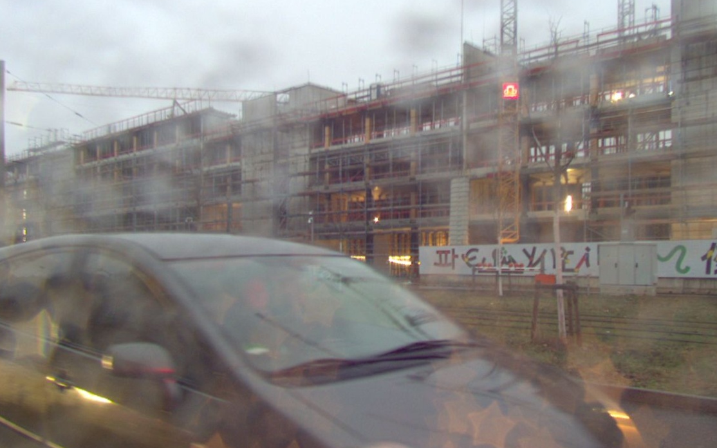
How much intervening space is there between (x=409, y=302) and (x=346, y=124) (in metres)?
63.3

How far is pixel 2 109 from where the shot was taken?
27.4 m

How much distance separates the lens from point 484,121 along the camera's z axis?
55.8 metres

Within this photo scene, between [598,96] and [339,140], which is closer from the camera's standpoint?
[598,96]

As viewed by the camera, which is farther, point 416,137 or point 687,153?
point 416,137

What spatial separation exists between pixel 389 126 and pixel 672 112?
94.2 feet

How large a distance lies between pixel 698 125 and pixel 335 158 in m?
33.3

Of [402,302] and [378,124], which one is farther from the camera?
[378,124]

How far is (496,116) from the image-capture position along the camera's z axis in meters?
57.5

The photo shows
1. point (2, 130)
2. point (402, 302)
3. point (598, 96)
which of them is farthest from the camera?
point (2, 130)

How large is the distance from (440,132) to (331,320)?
52.4m

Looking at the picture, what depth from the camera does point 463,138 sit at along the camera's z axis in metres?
53.6

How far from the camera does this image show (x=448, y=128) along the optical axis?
57.8 m

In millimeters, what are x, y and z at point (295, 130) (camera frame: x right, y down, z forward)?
(-6570, -9494, 67580)

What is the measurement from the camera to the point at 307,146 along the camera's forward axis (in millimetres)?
66337

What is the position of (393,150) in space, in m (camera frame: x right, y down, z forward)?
(3.26, -6.65, 59.98)

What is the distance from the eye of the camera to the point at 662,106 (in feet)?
143

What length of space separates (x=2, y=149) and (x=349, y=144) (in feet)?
125

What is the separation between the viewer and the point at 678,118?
42.5m

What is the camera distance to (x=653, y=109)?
44.5m

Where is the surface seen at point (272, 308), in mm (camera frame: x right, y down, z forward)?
(-534, 508, 3980)

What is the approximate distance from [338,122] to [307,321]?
2431 inches

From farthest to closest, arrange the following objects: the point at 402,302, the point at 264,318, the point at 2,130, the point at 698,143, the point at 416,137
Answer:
the point at 416,137, the point at 698,143, the point at 2,130, the point at 264,318, the point at 402,302
